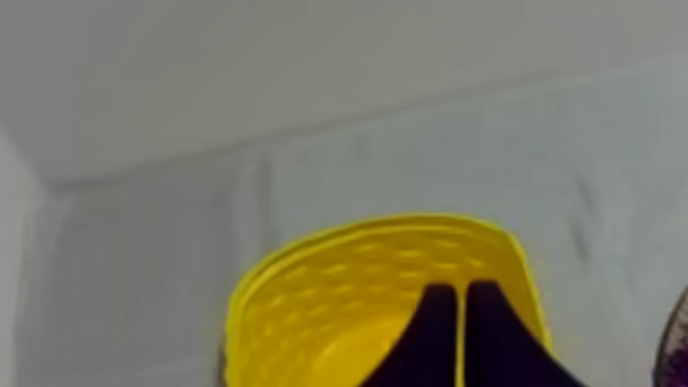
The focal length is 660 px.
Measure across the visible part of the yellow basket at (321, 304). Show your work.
Physical size: about 20.1 cm
Opposite edges: (226, 384), (520, 249)
Size in pixels = sqrt((520 - 226)^2 + (384 - 249)^2) = 324 px
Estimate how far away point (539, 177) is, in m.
0.59
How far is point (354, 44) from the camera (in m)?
0.60
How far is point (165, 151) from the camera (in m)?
0.64
